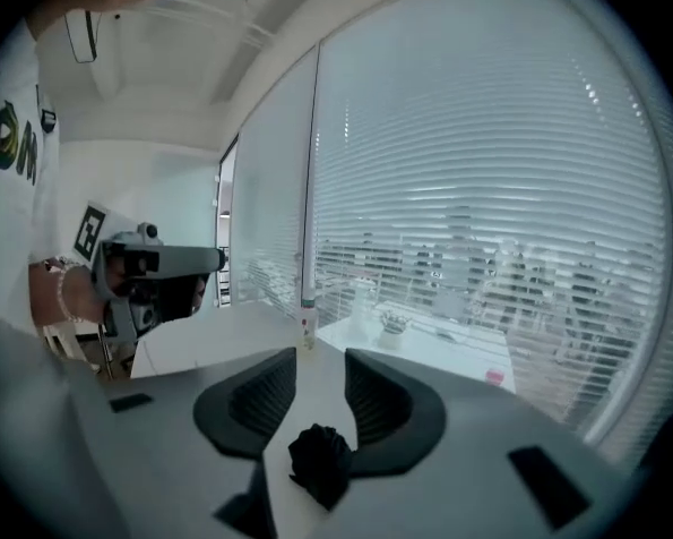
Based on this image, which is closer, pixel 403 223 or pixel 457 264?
pixel 457 264

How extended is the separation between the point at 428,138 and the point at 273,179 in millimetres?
755

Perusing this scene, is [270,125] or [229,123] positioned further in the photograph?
[229,123]

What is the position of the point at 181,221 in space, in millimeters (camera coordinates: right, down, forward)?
(-1880, -576, 1594)

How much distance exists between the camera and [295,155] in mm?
681

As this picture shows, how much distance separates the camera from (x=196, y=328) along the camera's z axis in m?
0.515

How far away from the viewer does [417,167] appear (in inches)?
15.41

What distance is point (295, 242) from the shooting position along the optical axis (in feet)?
2.303

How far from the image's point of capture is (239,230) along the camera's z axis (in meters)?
1.159

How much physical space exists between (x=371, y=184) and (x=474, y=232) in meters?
0.321

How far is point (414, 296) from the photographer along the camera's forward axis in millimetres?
434

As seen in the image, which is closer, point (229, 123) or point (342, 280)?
point (342, 280)

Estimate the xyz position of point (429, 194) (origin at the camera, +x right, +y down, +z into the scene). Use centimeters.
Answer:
(23.8, -19.2, 38.6)

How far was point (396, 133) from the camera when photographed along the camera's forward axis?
409mm

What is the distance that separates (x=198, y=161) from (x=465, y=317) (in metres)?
2.815

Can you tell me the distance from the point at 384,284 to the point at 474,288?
240 mm

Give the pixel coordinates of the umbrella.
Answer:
(318, 462)

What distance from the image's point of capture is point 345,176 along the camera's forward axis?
54.9 cm
